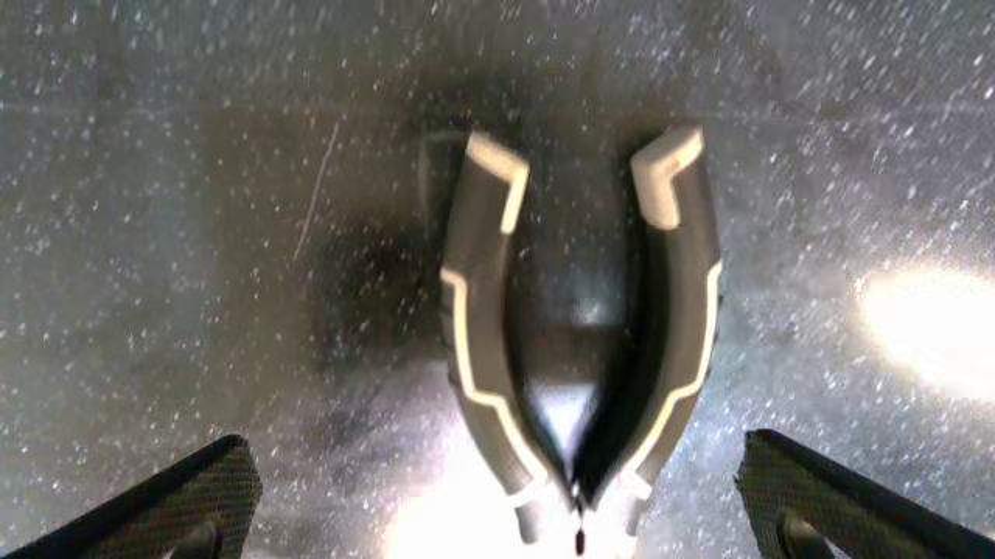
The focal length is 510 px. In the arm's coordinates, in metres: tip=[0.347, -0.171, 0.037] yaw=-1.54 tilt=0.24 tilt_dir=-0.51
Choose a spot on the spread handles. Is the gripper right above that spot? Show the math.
Spread handles: at (487, 336)
Where the gripper would land: (485, 439)
Offset right in the picture ≈ 0.001 m
Offset up in the picture ≈ 0.023 m
Picture right, in the arm's axes = (cos(yaw), sin(yaw)) = (cos(-1.54), sin(-1.54)) = (0.031, -1.000)
Picture up, in the arm's axes = (-sin(yaw), cos(yaw)) = (1.000, 0.031)
Move = offset right * picture right + offset up * picture up = 0.001 * (0.031, -1.000) + 0.023 * (1.000, 0.031) = (0.023, 0.000) m
Target = tip + move = (0.347, -0.171) + (0.023, 0.000) = (0.370, -0.171) m
Distance to move = sqrt(0.023^2 + 0.000^2) = 0.023 m
Lined up (within 0.02 m)? 0.023 >= 0.02, so no
